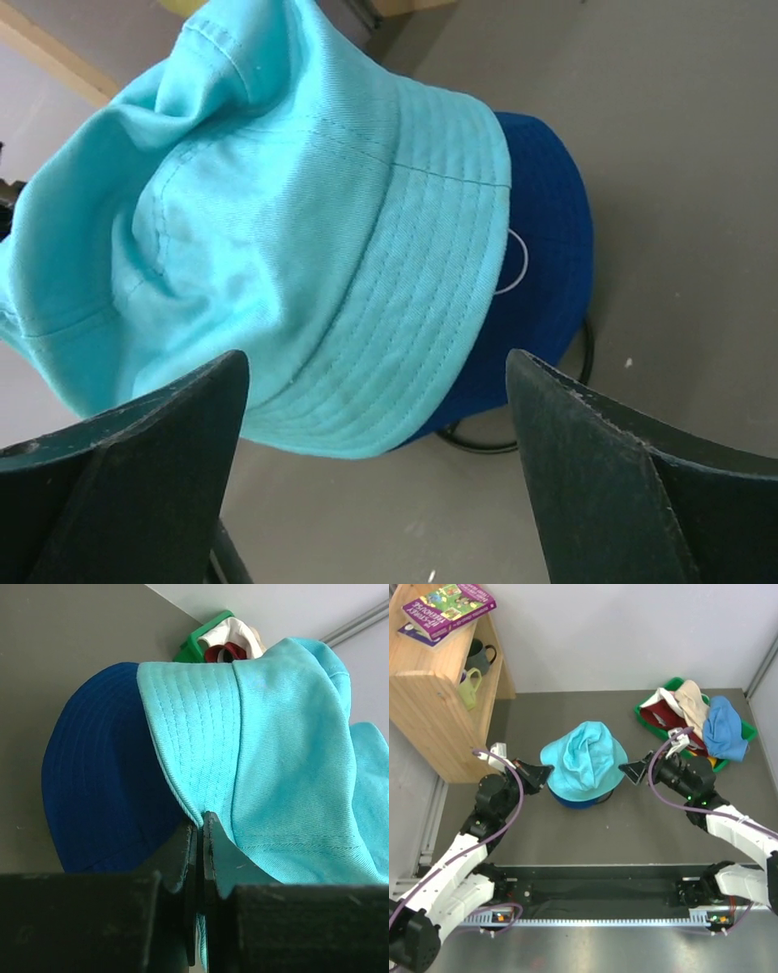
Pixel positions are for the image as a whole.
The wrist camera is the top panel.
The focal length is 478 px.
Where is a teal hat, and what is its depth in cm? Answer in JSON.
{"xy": [280, 231], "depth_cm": 16.5}
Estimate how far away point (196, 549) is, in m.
0.11
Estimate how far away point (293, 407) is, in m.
0.20
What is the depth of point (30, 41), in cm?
38.4
